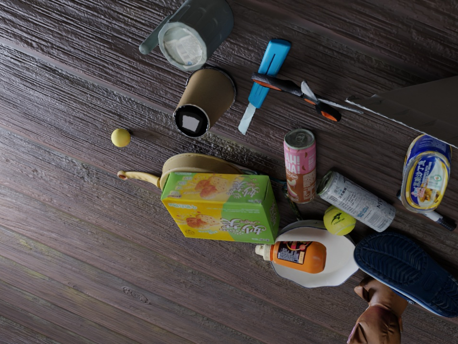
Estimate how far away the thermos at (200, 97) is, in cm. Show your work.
Opposite edges: (228, 74), (177, 128)
True size across the line of sight ≈ 12.7 cm
Size in the image = sqrt((228 - 177)^2 + (128 - 74)^2) = 74 px
Focal length ≈ 440 px
Distance = focal length * true size / size in the image = 440 * 12.7 / 74 = 75.5 cm
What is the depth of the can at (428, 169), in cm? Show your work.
Opposite edges: (433, 138), (415, 212)
True size across the line of sight ≈ 13.1 cm
Size in the image = sqrt((433 - 415)^2 + (212 - 138)^2) = 76 px
Distance = focal length * true size / size in the image = 440 * 13.1 / 76 = 75.8 cm
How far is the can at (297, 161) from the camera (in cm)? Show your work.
Opposite edges: (298, 128), (303, 203)
True size across the line of sight ≈ 14.1 cm
Size in the image = sqrt((303 - 298)^2 + (203 - 128)^2) = 75 px
Distance = focal length * true size / size in the image = 440 * 14.1 / 75 = 82.7 cm
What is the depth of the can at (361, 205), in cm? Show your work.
Opposite edges: (319, 180), (391, 223)
True size across the line of sight ≈ 16.0 cm
Size in the image = sqrt((391 - 319)^2 + (223 - 180)^2) = 84 px
Distance = focal length * true size / size in the image = 440 * 16.0 / 84 = 83.8 cm
